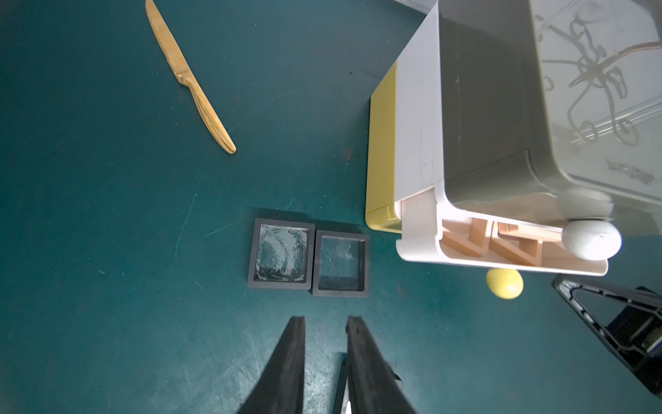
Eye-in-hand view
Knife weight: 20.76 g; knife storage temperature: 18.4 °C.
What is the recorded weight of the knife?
20.76 g
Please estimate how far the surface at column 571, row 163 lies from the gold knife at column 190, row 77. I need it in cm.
35.5 centimetres
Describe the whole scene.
A gripper with two dark fingers looks down on a dark green surface, with a gold-coloured knife at the upper left and two small square dark-framed boxes side by side near the middle. On the right is a bulky grey and white object with an open compartment, along with a white ball, a small yellow rounded item and part of another black device.
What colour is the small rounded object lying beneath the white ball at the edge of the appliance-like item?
Yellow
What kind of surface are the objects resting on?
A dark green, scuffed flat surface
